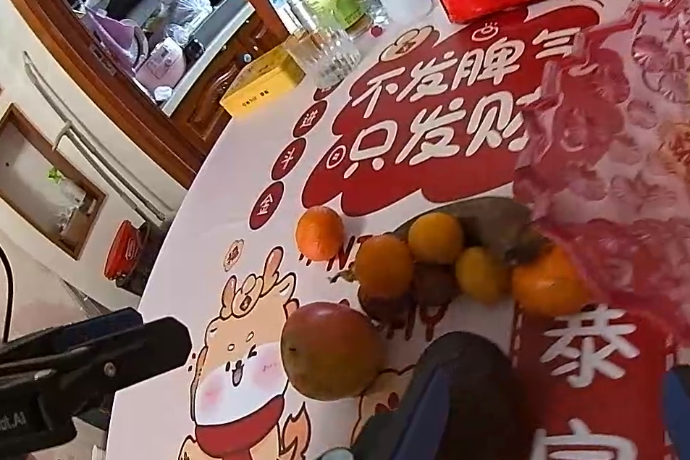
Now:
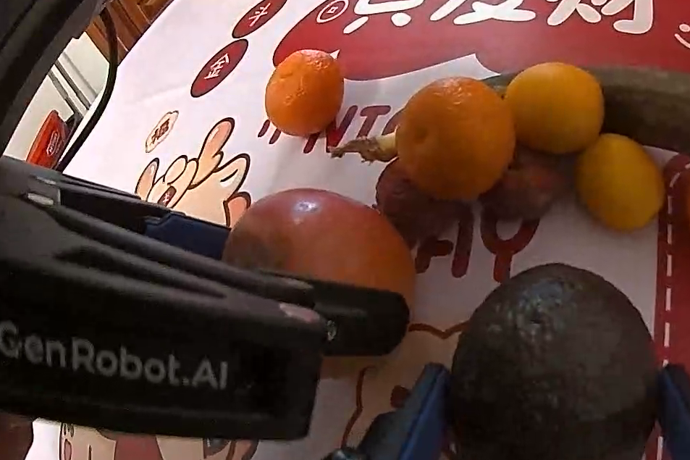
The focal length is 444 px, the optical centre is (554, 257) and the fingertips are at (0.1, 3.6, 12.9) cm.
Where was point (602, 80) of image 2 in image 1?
[460, 215]
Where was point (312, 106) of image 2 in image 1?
[323, 246]
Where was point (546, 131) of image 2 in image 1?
[429, 256]
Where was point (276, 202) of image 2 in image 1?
[306, 312]
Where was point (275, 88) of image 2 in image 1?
[300, 233]
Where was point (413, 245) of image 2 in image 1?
[385, 326]
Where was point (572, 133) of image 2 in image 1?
[447, 253]
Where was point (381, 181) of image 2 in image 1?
[360, 293]
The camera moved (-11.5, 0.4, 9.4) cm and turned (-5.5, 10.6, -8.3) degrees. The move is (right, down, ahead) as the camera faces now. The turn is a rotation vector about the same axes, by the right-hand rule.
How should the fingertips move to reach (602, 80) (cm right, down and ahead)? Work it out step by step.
In image 1: (460, 215)
Lens distortion: small
With the camera's turn undone = (460, 215) rotated by (5.5, -10.6, 8.3) degrees = (379, 147)
Shift in x = 379 − 602 = -223 px
Pixels from centre = 379 − 554 = -175 px
Depth = (focal length × move right − pixels from centre × move ahead) / shift = (444 × (-11.5) − (-175) × 9.4) / (-223) = (-5106 − (-1645)) / (-223) = -3461 / (-223) = 15.5 cm
Right of the camera ≈ 1.8 cm
Down from the camera ≈ -6.6 cm
Offset = (right, down, depth) − fingertips = (1.8, -6.6, 15.5) − (0.1, 3.6, 12.9) = (1.7, -10.2, 2.6) cm
Between the fingers? no
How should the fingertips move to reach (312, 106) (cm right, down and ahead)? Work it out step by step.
In image 1: (323, 246)
Lens distortion: noticeable, but triangulation still works here
With the camera's turn undone = (323, 246) rotated by (5.5, -10.6, 8.3) degrees = (211, 154)
Shift in x = 211 − 312 = -101 px
Pixels from centre = 211 − 554 = -343 px
Depth = (focal length × move right − pixels from centre × move ahead) / shift = (444 × (-11.5) − (-343) × 9.4) / (-101) = (-5106 − (-3224.2)) / (-101) = -1881.8 / (-101) = 18.6 cm
Right of the camera ≈ -11.9 cm
Down from the camera ≈ -7.5 cm
Offset = (right, down, depth) − fingertips = (-11.9, -7.5, 18.6) − (0.1, 3.6, 12.9) = (-12.0, -11.1, 5.7) cm
Between the fingers? no
